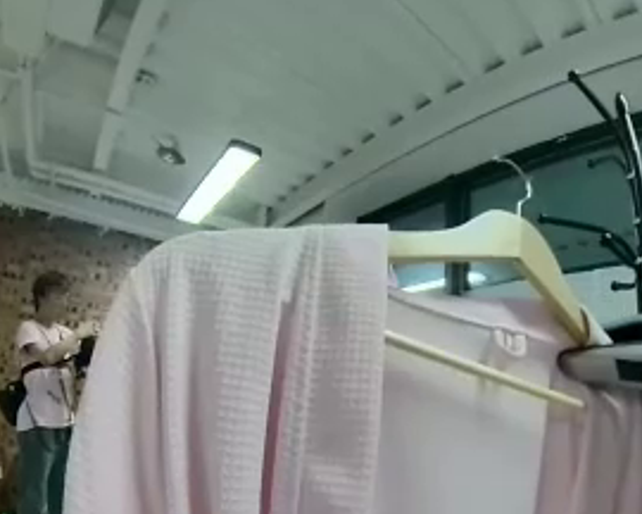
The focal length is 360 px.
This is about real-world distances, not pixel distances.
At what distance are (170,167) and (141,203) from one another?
38.7 centimetres

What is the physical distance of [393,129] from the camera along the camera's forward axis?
247.3 cm

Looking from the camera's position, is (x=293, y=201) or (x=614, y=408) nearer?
(x=614, y=408)

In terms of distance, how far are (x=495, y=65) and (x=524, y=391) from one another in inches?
85.00

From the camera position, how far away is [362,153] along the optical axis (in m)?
2.713

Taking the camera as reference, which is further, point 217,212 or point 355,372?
point 217,212

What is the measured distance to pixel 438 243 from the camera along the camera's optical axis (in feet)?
0.812

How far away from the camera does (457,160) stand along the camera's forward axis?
227.1cm

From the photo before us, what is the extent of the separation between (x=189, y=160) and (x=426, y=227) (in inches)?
78.64

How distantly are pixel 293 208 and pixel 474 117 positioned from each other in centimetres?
186.6

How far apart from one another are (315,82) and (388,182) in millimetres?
850

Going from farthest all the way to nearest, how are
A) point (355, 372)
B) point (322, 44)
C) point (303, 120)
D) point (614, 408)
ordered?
point (303, 120), point (322, 44), point (614, 408), point (355, 372)

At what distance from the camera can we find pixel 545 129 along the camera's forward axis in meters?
1.805

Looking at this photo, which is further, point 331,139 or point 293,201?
point 293,201

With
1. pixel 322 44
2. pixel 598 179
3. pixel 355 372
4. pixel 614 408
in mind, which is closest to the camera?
pixel 355 372

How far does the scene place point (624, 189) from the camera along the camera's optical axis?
4.790 ft

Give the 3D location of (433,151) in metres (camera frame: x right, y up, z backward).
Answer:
(0.681, 0.701, -2.270)

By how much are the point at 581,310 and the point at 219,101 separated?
2647 millimetres

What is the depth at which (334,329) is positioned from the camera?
0.182 m

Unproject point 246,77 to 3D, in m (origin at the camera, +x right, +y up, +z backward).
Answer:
(-0.487, 1.091, -2.282)

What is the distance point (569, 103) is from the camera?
5.268 ft

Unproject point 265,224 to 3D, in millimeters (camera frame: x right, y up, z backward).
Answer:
(-549, 318, -3776)

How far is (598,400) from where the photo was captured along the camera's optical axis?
0.712 feet
